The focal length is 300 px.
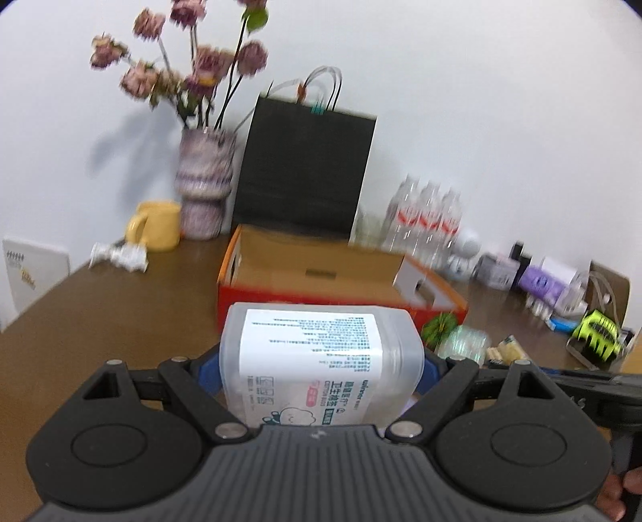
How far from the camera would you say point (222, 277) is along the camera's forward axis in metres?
0.321

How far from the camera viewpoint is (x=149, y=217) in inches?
19.32

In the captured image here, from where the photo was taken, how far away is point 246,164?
0.572 metres

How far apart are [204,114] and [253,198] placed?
208mm

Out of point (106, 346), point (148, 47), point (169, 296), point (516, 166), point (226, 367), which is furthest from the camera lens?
point (516, 166)

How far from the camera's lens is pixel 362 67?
0.602 m

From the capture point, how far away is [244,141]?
643 millimetres

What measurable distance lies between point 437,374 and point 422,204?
664mm

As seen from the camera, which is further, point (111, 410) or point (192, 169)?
point (192, 169)

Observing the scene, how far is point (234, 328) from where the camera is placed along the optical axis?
107mm

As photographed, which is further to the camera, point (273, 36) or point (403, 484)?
point (273, 36)

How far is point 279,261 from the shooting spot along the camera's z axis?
546 millimetres

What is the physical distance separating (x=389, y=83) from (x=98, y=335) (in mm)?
767

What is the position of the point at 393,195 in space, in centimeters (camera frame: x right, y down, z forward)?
(19.0, -18.7, 73.4)

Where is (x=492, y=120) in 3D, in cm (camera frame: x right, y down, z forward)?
(48.6, -41.5, 66.1)

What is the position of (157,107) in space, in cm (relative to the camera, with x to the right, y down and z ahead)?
(-41.1, -41.1, 59.8)

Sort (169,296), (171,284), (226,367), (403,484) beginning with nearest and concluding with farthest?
(403,484), (226,367), (169,296), (171,284)

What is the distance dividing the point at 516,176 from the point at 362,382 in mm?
903

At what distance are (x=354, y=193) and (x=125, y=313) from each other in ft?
1.577

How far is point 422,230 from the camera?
717mm

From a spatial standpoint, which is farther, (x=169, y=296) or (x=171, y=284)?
(x=171, y=284)

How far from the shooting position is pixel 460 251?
742 millimetres

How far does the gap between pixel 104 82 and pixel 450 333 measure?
997mm
